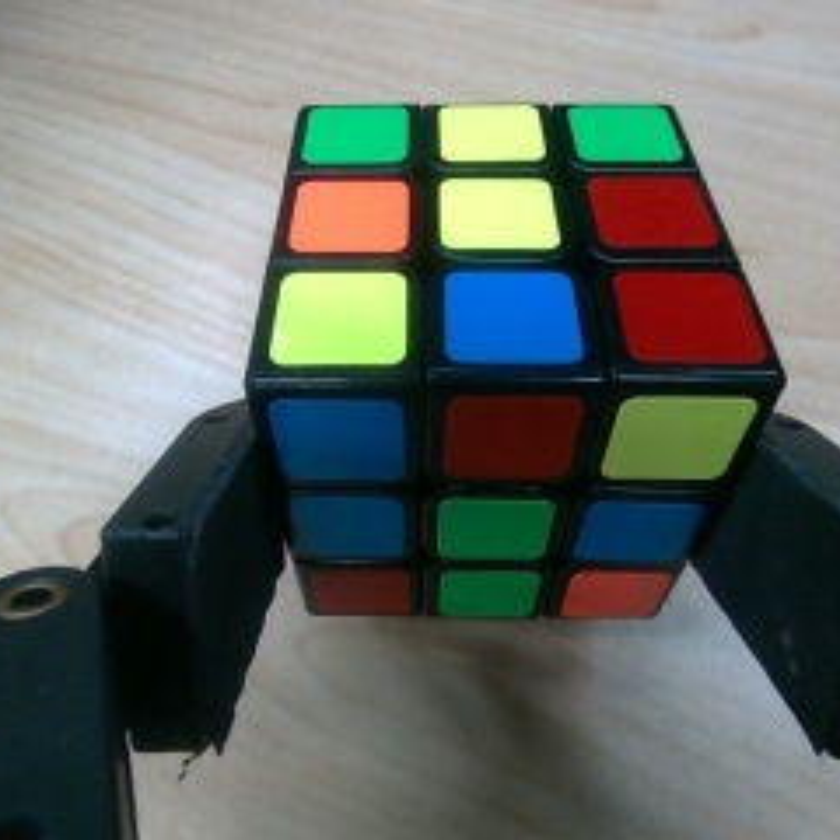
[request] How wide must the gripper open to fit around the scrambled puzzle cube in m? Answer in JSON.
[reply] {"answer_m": 0.050}
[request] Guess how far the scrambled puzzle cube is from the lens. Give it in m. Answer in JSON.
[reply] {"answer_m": 0.070}
